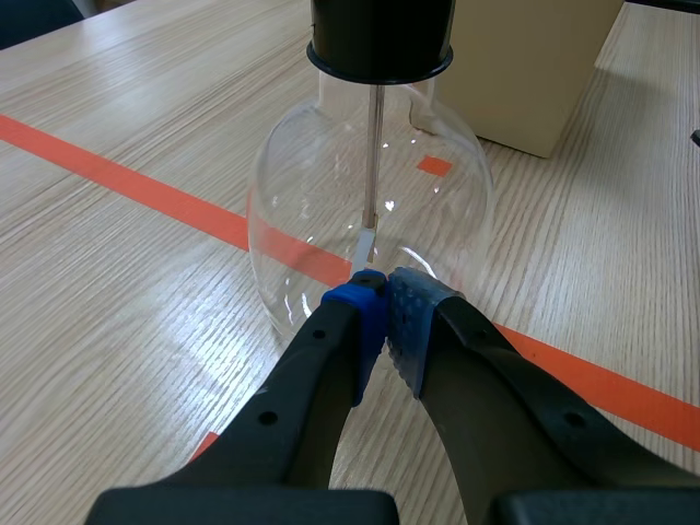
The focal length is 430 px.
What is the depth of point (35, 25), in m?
0.398
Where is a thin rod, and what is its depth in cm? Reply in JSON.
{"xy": [375, 90], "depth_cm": 11.0}
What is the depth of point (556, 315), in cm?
20.3
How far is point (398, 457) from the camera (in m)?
0.158
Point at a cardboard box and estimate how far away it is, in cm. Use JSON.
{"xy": [518, 73], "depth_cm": 25.8}
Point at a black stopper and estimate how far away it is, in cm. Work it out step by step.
Location: (368, 41)
Opposite edges: (312, 42), (448, 42)
Span in the image = 448 − 312 = 136 px
Physical span ≈ 3.5 cm
Depth = focal length × physical span / span in the image = 430 × 3.5 / 136 = 11.1 cm
